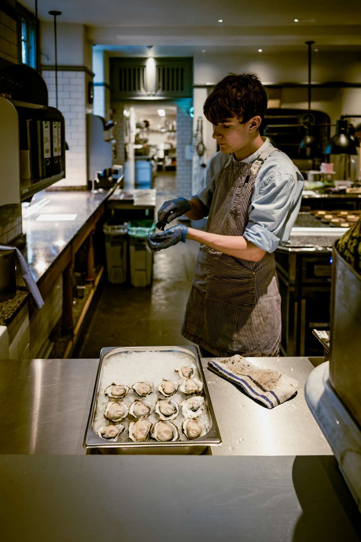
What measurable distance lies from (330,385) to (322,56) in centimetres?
1004

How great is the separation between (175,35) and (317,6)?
91.7 inches

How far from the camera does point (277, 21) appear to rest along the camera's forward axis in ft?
22.1

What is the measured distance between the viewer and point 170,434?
119cm

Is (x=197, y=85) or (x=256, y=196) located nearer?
(x=256, y=196)

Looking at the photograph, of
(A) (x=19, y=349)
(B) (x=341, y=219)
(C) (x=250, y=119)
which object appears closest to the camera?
(C) (x=250, y=119)

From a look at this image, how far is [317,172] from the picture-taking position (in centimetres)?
898

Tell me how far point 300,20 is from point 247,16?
799 mm

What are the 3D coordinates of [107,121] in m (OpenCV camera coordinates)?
(-1.22, -2.48, 8.27)

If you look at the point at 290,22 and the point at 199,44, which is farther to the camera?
the point at 199,44

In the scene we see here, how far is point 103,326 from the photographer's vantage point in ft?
16.5

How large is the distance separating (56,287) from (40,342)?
2.44 ft

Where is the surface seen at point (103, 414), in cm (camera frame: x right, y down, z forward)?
(-20, 37, 129)

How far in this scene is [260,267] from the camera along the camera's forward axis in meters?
2.21

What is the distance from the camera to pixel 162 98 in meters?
10.1

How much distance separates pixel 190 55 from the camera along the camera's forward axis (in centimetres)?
973

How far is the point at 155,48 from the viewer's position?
8.99m

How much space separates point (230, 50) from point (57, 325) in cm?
709

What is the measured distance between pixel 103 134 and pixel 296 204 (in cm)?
573

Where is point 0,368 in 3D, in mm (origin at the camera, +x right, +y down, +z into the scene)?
(-593, 319, 1631)

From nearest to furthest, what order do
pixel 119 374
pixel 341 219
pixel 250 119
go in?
1. pixel 119 374
2. pixel 250 119
3. pixel 341 219

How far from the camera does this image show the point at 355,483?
653 mm

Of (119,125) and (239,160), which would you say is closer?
(239,160)
